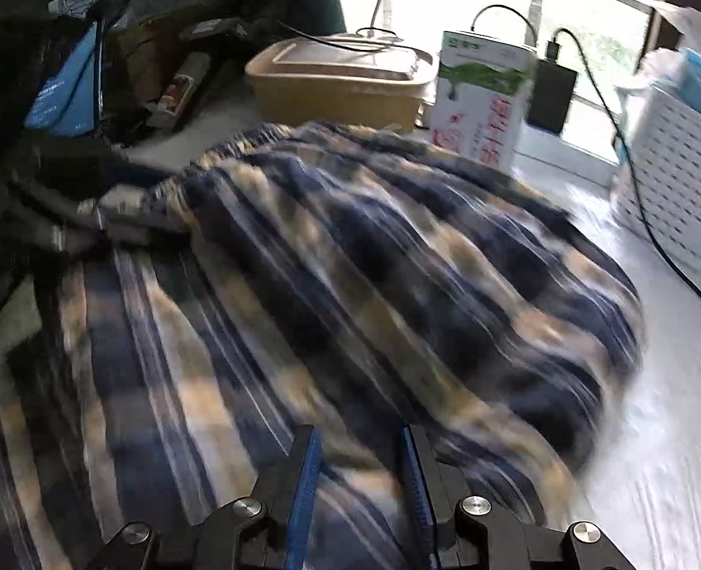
I'd like the distance from the camera to point <258, 404>.
Answer: around 11.1 cm
Point <650, 168> from point <440, 214>, distance?
Answer: around 19.2 cm
I'm wondering how far point <258, 404> is from point <69, 522>.
Answer: around 9.5 cm
Give the 3D distance separating point <199, 277> and point <354, 271>.
Answer: around 6.5 cm
Let me know the depth of point <440, 214>.
Answer: around 14.9 cm
Please report the distance between the lens and point <428, 135>.
Answer: around 30.0 cm
Guess how far point <199, 277> is from the lens.
Answer: around 14.3 cm
